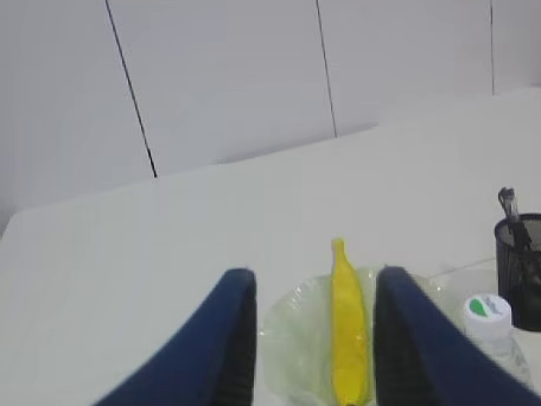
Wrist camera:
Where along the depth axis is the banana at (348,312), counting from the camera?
63.8 cm.
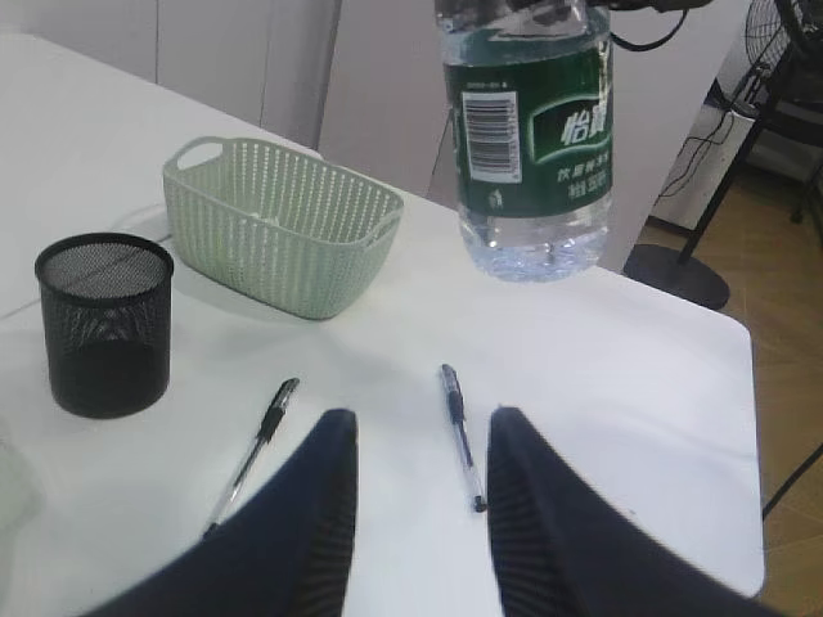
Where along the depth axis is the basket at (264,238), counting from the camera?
53.7 cm.
